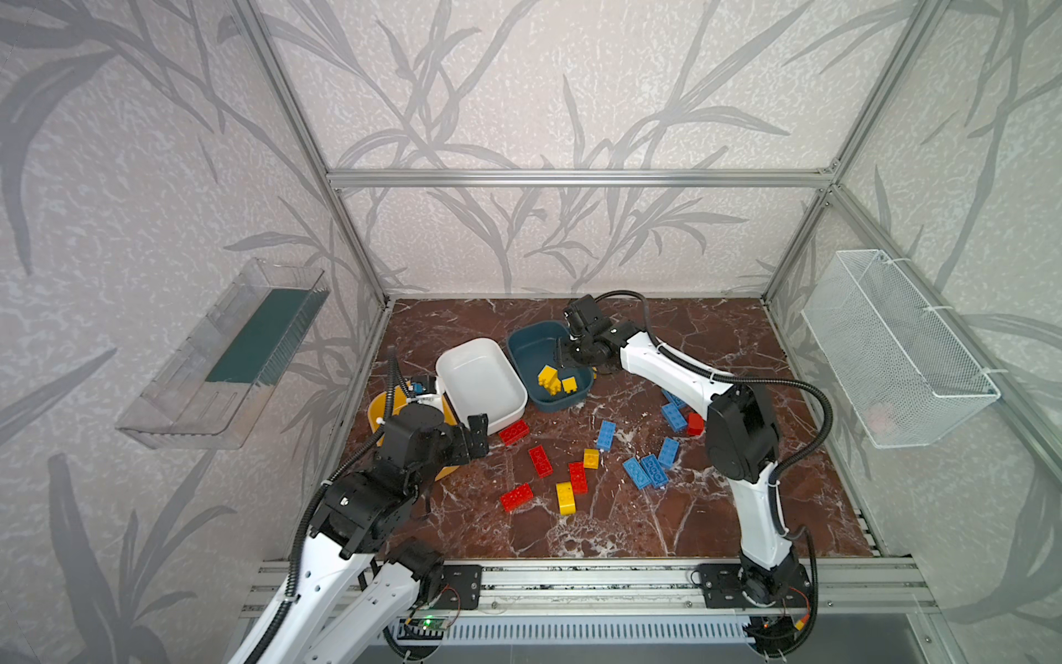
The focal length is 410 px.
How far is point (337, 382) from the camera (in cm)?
104.6
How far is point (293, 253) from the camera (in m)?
0.88
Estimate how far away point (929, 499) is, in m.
0.75
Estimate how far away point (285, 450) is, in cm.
85.3
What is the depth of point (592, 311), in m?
0.74
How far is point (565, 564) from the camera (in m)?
0.78
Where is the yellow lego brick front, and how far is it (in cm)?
(565, 493), 84.5 cm
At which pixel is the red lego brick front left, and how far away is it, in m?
(521, 494), 0.844 m
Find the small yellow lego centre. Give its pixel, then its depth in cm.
(591, 461), 89.6 cm
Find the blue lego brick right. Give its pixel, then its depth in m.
(667, 455), 0.903 m
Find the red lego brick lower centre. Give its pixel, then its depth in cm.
(579, 477), 86.3 cm
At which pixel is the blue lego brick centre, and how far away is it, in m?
(607, 435), 0.935 m
